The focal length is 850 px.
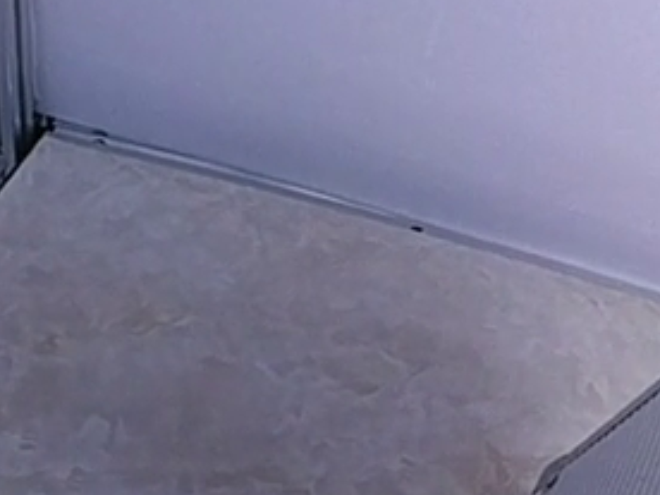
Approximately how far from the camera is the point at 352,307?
0.448 meters

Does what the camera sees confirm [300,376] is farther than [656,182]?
No

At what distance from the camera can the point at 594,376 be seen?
0.444 metres

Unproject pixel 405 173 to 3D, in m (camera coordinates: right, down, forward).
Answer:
(0.047, -0.046, 0.520)

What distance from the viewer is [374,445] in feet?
1.263

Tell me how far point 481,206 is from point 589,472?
0.256 metres

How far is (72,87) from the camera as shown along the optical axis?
0.528 meters

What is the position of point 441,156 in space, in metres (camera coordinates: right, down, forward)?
(0.067, -0.055, 0.507)

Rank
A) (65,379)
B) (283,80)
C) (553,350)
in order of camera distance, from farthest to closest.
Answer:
(283,80) > (553,350) > (65,379)

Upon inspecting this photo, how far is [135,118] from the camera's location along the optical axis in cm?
53.5

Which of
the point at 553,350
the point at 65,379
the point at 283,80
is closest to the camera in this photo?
the point at 65,379

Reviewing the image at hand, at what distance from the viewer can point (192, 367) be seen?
0.400m

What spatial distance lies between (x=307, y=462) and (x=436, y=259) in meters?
0.164

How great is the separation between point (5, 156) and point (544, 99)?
0.341 meters

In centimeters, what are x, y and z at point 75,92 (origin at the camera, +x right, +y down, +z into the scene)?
(-16.5, -10.4, 53.1)

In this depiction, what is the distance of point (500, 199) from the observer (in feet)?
1.696

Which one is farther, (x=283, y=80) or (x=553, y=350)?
(x=283, y=80)

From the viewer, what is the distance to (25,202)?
1.517 ft

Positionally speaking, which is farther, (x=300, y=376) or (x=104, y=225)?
(x=104, y=225)

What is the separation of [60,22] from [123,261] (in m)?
0.168

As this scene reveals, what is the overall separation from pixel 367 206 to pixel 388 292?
0.082m

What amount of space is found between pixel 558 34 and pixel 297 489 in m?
0.272

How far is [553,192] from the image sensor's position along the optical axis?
50.5cm
